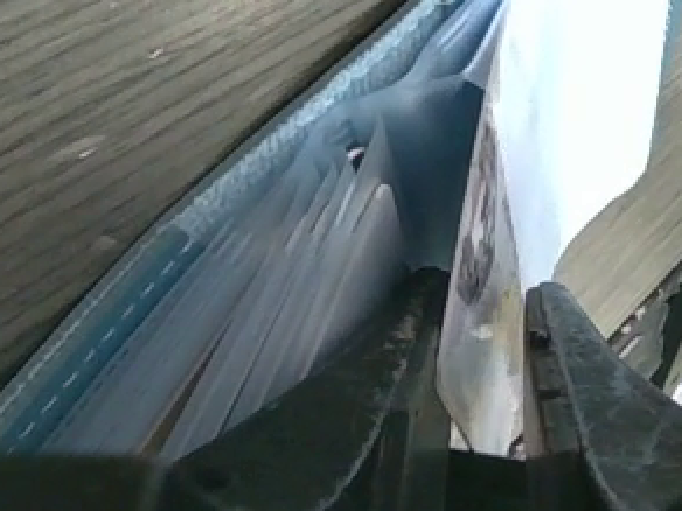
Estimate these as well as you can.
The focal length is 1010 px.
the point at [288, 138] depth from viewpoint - 5 in
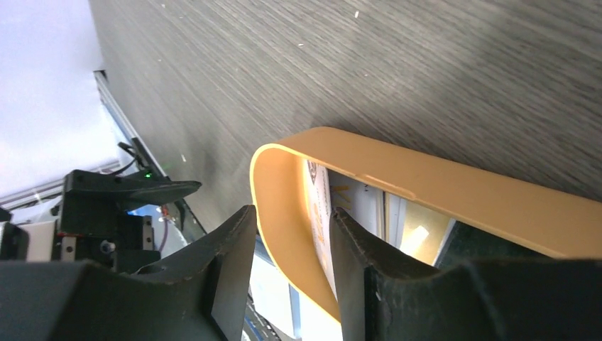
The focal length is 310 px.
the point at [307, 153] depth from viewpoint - 5 in
